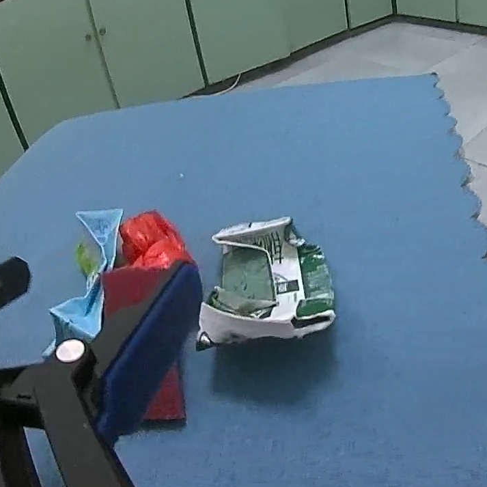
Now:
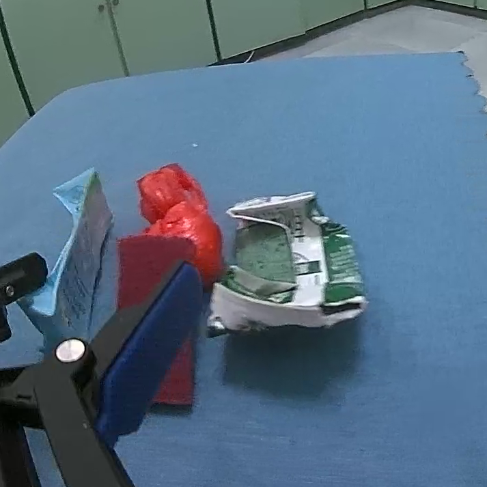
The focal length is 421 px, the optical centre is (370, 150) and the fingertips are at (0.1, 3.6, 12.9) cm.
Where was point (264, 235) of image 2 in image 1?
[247, 259]
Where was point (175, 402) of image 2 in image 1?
[167, 417]
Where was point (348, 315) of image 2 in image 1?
[318, 327]
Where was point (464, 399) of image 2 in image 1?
[430, 401]
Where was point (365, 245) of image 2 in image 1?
[339, 263]
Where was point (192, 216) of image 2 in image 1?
[170, 252]
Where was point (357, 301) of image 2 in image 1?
[327, 314]
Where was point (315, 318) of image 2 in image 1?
[288, 330]
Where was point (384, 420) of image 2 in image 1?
[357, 422]
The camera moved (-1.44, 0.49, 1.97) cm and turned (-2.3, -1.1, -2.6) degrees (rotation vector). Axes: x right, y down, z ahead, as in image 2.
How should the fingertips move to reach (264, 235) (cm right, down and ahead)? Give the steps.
In image 1: (247, 259)
Lens distortion: too large to triangulate
Estimated depth ≈ 23.5 cm
Right of the camera ≈ -6.2 cm
Down from the camera ≈ 4.9 cm
Offset = (right, down, depth) - fingertips = (-6.2, 4.9, 23.5) - (0.1, 3.6, 12.9) = (-6.3, 1.3, 10.6) cm
Between the fingers? no
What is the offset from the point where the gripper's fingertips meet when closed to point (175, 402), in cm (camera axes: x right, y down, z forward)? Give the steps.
In image 1: (167, 417)
Lens distortion: too large to triangulate
Estimated depth ≈ 15.0 cm
Right of the camera ≈ -8.9 cm
Down from the camera ≈ 11.4 cm
Offset = (right, down, depth) - fingertips = (-8.9, 11.4, 15.0) - (0.1, 3.6, 12.9) = (-9.0, 7.8, 2.1) cm
Between the fingers? no
